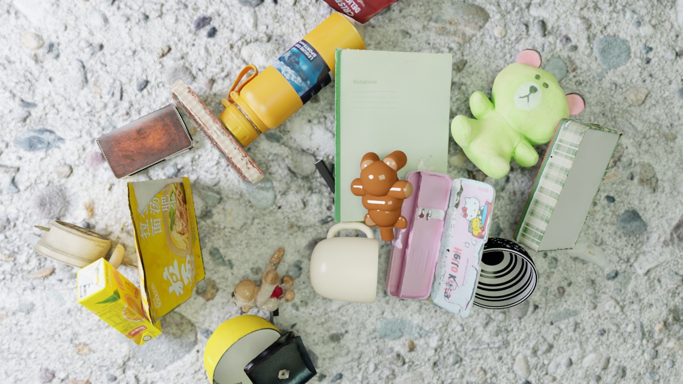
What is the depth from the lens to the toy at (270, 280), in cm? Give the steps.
Opposite edges: (231, 296), (285, 251)
Physical span across the view ≈ 10.6 cm
Apparent span = √((285 − 231)² + (296 − 251)²) = 70 px
Focal length ≈ 490 px
Depth = focal length × physical span / apparent span = 490 × 10.6 / 70 = 74.2 cm
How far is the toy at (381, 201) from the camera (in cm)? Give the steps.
Opposite edges: (389, 153), (389, 241)
Physical span across the view ≈ 12.7 cm
Apparent span = 241 − 153 = 88 px
Depth = focal length × physical span / apparent span = 490 × 12.7 / 88 = 70.7 cm
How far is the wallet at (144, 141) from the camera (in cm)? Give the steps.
Opposite edges: (106, 160), (185, 124)
Physical span across the view ≈ 12.9 cm
Apparent span = √((185 − 106)² + (160 − 124)²) = 87 px
Depth = focal length × physical span / apparent span = 490 × 12.9 / 87 = 72.7 cm
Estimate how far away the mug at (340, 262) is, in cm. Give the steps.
Opposite edges: (344, 222), (344, 301)
Physical span across the view ≈ 11.9 cm
Apparent span = 301 − 222 = 79 px
Depth = focal length × physical span / apparent span = 490 × 11.9 / 79 = 73.8 cm
